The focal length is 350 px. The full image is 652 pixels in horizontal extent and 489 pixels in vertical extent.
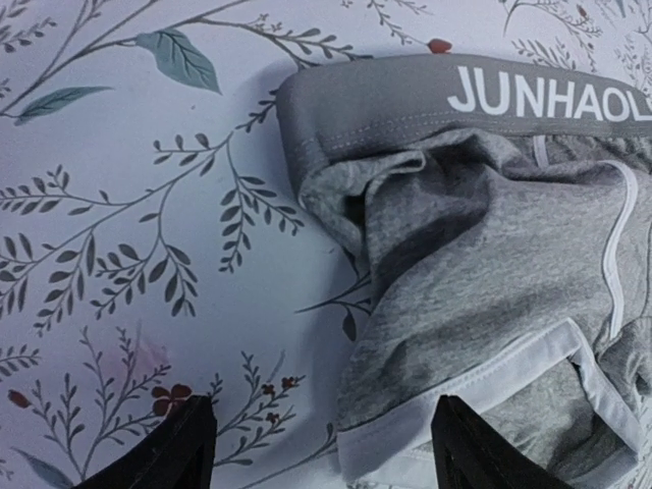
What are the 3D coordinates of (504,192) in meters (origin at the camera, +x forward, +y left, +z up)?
(0.092, -0.053, 0.014)

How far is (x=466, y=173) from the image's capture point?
101 millimetres

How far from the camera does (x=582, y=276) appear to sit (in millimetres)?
104

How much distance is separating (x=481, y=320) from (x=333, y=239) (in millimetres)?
53

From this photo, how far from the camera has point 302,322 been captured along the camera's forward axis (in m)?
0.105

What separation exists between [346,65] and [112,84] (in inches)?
3.12

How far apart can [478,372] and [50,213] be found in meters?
0.149

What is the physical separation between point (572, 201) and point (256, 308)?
0.111 meters

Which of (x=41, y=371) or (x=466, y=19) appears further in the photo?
(x=466, y=19)

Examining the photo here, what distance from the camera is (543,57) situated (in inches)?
5.30

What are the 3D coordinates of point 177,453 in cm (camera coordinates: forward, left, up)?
(6.7, 3.4, -5.1)

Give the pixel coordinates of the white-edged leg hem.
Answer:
[458,392]

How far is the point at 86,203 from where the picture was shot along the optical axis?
9.3 centimetres

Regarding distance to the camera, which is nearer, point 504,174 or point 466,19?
point 504,174

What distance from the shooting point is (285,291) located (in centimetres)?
10.5

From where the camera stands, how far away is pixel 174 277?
98 mm

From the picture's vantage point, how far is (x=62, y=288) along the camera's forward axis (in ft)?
0.296
